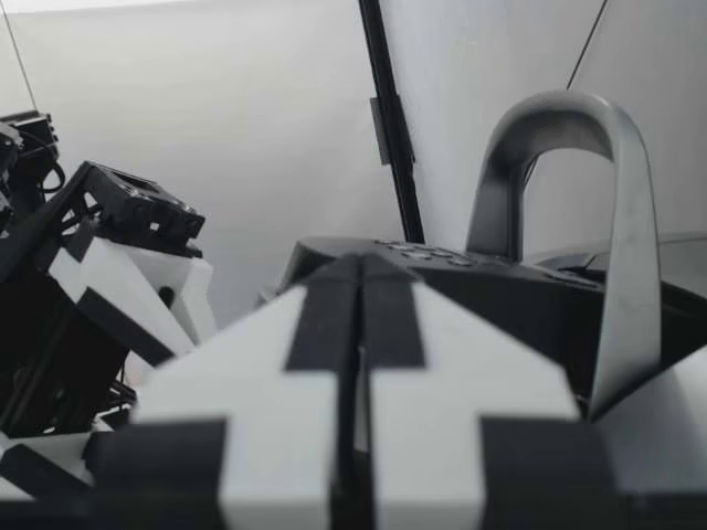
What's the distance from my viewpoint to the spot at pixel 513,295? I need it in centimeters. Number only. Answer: 23.5
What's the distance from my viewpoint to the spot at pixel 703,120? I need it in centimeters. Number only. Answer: 46.1
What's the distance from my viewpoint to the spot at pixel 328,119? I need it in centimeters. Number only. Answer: 90.1
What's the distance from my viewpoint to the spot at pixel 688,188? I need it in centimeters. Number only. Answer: 48.6
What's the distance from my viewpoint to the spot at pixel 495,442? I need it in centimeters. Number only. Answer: 6.2
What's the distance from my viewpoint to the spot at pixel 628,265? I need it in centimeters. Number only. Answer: 22.8
